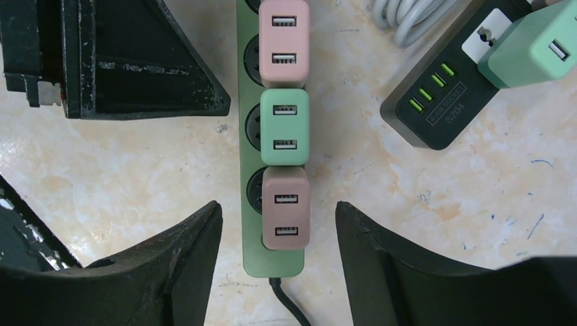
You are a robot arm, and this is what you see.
What's the range from the camera to the spot at pixel (28,305)? -> Approx. 3.9 cm.
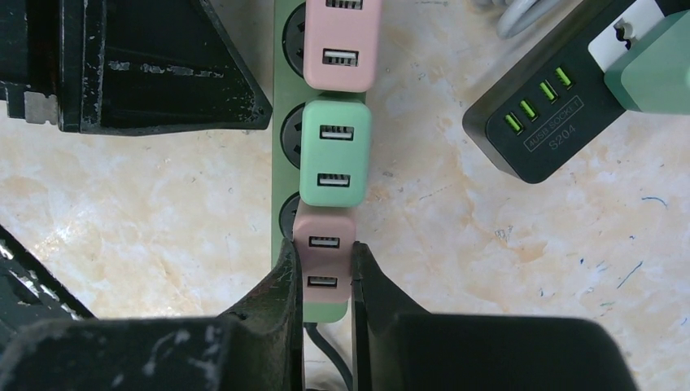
What's the range from the camera to the spot at pixel (521,117)? -> Approx. 17.6 cm.
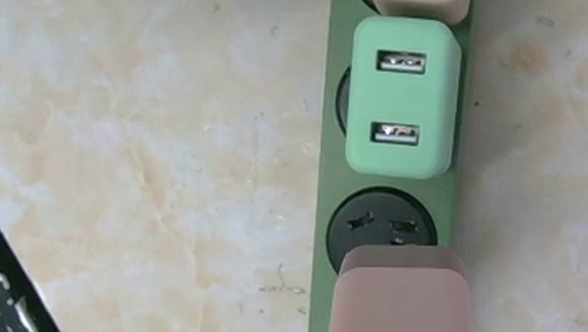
What's the range from the camera to the spot at pixel (540,47)? -> Approx. 24.7 cm.
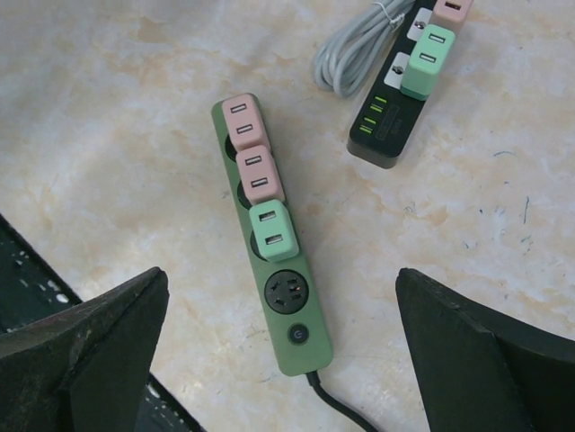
What's the range from the camera to the spot at pixel (132,209)? -> Approx. 38.1 cm.
